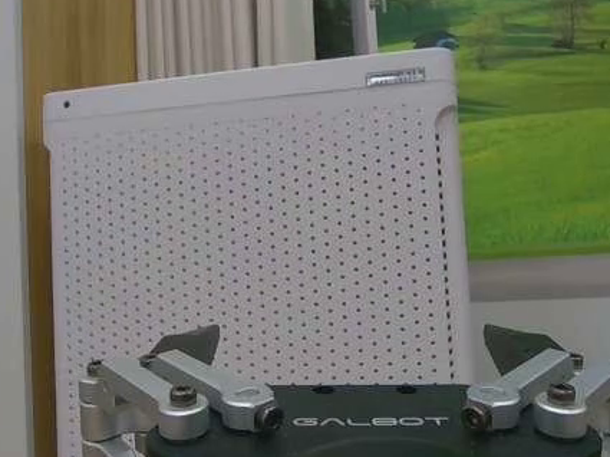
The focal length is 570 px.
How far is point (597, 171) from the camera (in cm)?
109.2
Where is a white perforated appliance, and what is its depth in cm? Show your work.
Position in the image: (279, 204)
Edge pixels: (54, 313), (465, 280)
Span in the image = √((465 − 54)² + (313 − 280)²) = 412 px
True span ≈ 53.7 cm
Distance from the camera = focal length × true span ÷ span in the image = 570 × 53.7 ÷ 412 = 74.3 cm
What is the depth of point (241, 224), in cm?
70.1
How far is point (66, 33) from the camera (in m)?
0.915
